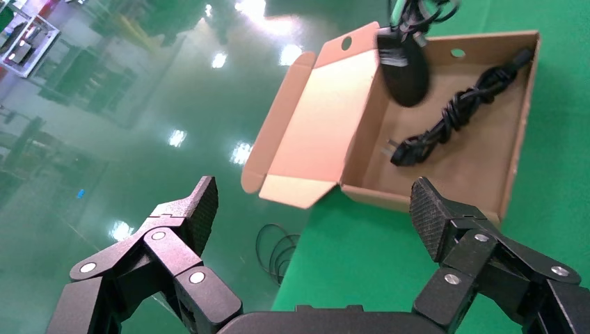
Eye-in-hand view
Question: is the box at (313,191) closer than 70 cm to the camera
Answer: Yep.

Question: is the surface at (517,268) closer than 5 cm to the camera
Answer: Nope.

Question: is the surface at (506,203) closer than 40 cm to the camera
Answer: Yep.

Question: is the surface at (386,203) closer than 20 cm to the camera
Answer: Nope.

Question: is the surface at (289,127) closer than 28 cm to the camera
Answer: Nope.

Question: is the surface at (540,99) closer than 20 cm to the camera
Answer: Nope.

